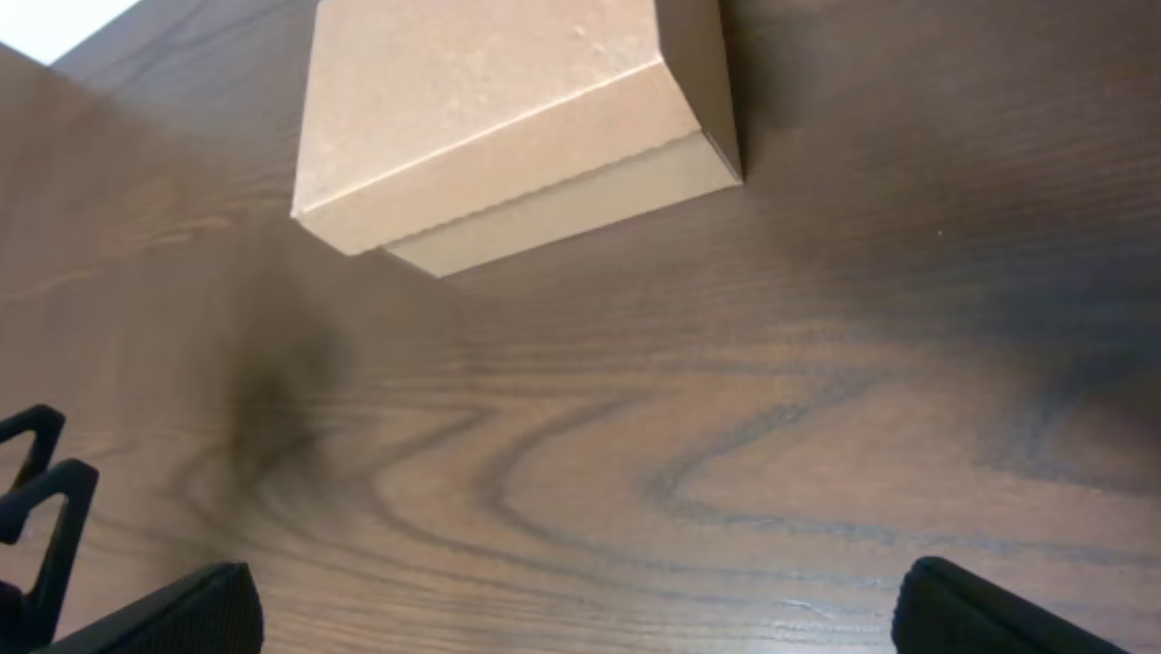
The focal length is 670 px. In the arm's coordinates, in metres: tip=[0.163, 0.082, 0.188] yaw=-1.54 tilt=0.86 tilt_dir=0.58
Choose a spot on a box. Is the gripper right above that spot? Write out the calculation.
Box: at (518, 116)
Where the gripper would land: (844, 575)
Error right in the picture ≈ -0.083 m
Error up in the picture ≈ 0.170 m
Picture right, in the arm's axes = (cos(yaw), sin(yaw)) = (cos(-1.54), sin(-1.54)) = (0.031, -1.000)
Picture up, in the arm's axes = (-sin(yaw), cos(yaw)) = (1.000, 0.031)
Move = error right × picture right + error up × picture up = -0.083 × (0.031, -1.000) + 0.170 × (1.000, 0.031) = (0.167, 0.088) m
Goal = tip + move = (0.163, 0.082) + (0.167, 0.088) = (0.330, 0.170) m
Distance to move = √(0.167² + 0.088²) = 0.189 m
Lined up (within 0.02 m)? 0.189 ≥ 0.02, so no
